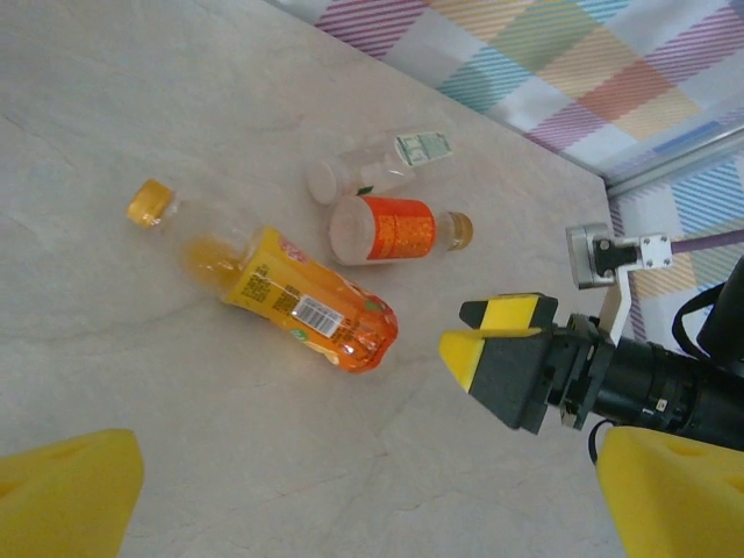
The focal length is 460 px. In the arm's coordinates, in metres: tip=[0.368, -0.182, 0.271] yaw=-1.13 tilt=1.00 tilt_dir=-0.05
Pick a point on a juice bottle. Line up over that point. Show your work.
Juice bottle: at (291, 297)
Where the gripper would land: (130, 461)
Gap right in the image ≈ 0.073 m
Gap up in the image ≈ 0.105 m
Image right, in the arm's axes = (cos(yaw), sin(yaw)) = (cos(-1.13), sin(-1.13)) = (0.427, -0.904)
Image up, in the arm's axes = (-sin(yaw), cos(yaw)) = (0.904, 0.427)
Move = gap right × image right + gap up × image up = 0.073 × (0.427, -0.904) + 0.105 × (0.904, 0.427) = (0.126, -0.021) m
New position = tip + move = (0.368, -0.182) + (0.126, -0.021) = (0.494, -0.203) m
Distance to move = √(0.126² + (-0.021)²) = 0.128 m
Already lined up (within 0.02 m)? 0.128 ≥ 0.02, so no
